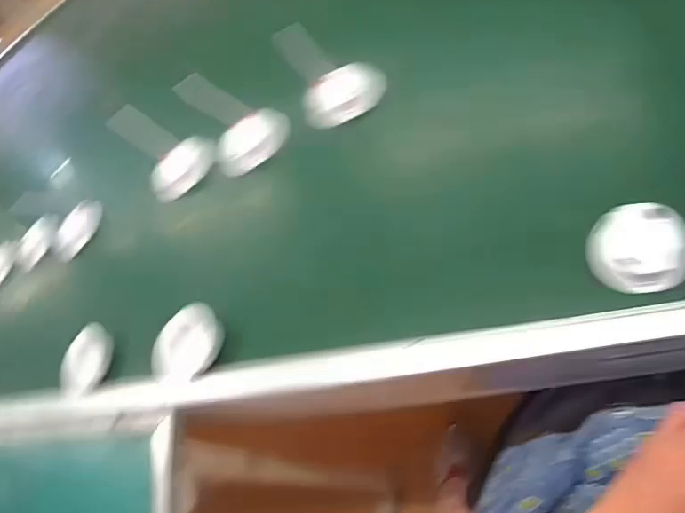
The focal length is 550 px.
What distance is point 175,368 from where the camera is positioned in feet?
1.747

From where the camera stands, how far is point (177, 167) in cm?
65.7

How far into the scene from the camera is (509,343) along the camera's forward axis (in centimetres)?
37.4

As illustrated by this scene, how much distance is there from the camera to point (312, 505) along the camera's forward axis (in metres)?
1.000

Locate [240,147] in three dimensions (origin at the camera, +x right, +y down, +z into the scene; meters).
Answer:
(-0.119, -0.128, 0.622)

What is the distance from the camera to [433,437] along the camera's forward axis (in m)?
1.023

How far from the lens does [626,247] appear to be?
14.59 inches

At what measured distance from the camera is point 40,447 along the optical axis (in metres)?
0.635

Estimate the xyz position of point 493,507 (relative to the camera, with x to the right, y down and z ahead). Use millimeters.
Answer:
(154, 256, 503)

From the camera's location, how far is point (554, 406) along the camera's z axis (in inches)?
25.11

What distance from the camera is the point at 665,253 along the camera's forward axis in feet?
1.179
